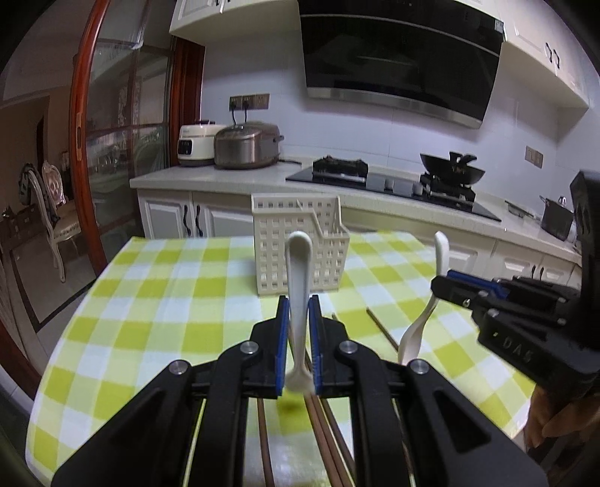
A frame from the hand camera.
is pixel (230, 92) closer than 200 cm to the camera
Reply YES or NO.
YES
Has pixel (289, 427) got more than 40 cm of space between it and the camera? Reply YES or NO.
NO
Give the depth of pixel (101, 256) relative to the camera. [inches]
33.6 in
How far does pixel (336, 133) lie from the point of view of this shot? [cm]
110.8 cm
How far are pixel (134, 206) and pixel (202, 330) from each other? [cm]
119.7 cm
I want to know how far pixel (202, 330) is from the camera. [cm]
29.1 cm
